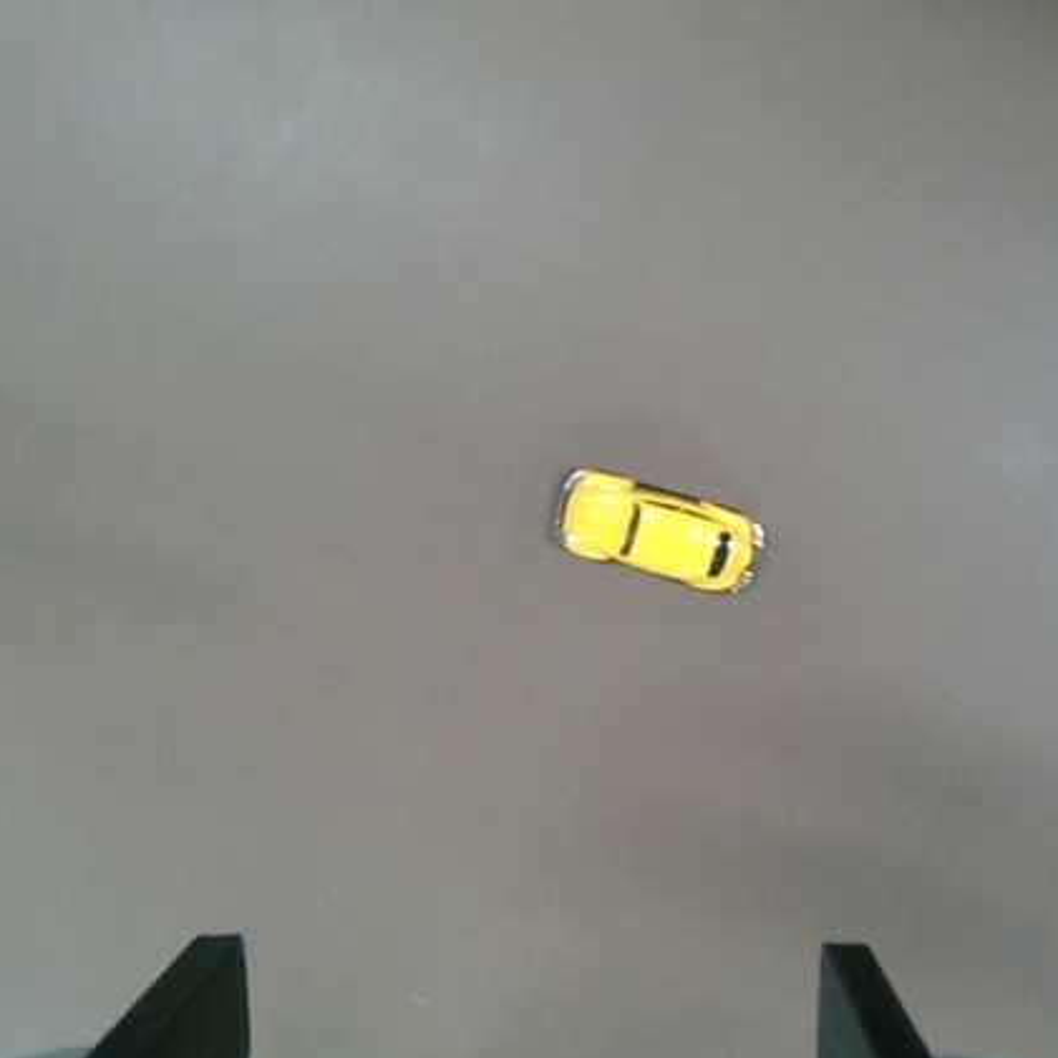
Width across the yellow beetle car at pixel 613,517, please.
44 mm
